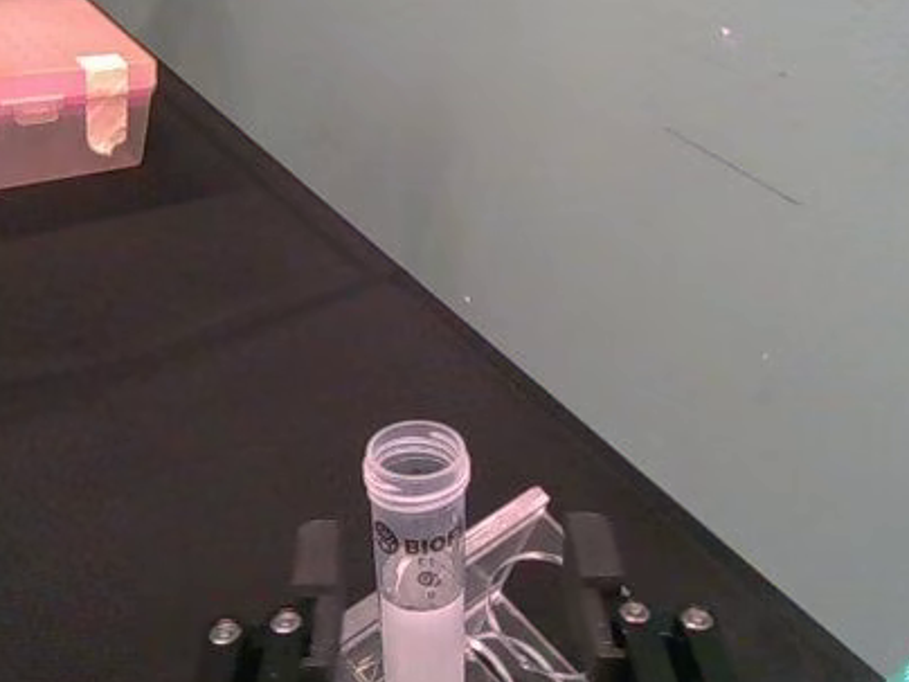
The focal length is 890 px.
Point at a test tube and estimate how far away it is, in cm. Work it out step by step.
Location: (415, 460)
Edges: (375, 581), (465, 573)
Apparent size = sqrt((465 - 375)**2 + (581 - 573)**2) = 90 px
True size ~ 1.6 cm
Depth = focal length * true size / apparent size = 890 * 1.6 / 90 = 15.8 cm
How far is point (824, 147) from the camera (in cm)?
60.2
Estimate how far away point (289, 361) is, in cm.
34.0
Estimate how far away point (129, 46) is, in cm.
39.4
